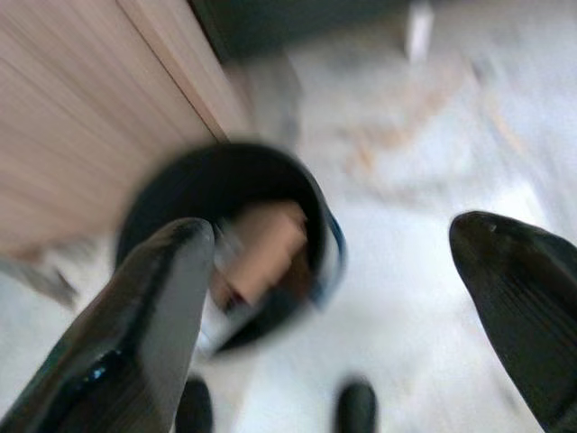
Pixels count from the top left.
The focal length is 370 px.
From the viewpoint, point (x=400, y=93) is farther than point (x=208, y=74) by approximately twenty-eight centimetres.
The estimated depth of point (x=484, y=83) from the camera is seventy-eight centimetres.
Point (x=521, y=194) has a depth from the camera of sixty-eight centimetres.
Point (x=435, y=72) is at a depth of eighty-one centimetres.
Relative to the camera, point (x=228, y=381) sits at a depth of sixty-eight centimetres.
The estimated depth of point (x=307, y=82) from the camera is eighty-five centimetres.
